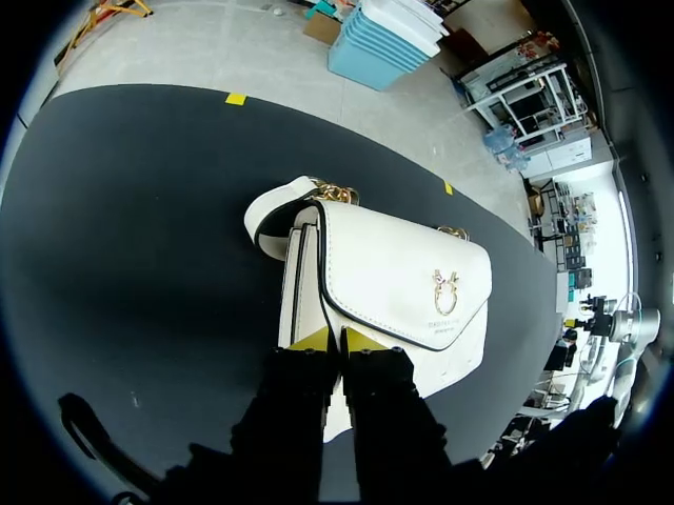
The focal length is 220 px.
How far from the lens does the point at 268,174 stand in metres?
0.157

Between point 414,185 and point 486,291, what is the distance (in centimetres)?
13.9

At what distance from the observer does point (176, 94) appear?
4.72 inches

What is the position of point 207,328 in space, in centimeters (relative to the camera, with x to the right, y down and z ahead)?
(-8.6, 5.2, 12.5)

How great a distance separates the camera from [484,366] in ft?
0.948

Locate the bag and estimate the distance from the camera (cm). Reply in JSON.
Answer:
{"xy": [400, 278], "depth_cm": 13.3}

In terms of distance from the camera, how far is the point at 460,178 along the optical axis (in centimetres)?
169.2

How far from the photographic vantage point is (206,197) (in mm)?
134

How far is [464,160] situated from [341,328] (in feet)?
7.652

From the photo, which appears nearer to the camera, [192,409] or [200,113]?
[192,409]

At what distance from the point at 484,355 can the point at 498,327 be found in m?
0.070

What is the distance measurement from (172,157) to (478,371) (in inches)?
18.78

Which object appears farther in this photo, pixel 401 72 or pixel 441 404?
pixel 401 72

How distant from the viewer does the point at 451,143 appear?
5.699ft

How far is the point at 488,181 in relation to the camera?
207.3 centimetres

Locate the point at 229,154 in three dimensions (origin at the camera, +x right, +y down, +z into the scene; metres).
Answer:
(-0.082, -0.073, 0.143)

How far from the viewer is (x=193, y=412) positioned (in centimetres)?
10.5

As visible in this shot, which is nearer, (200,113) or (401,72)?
(200,113)
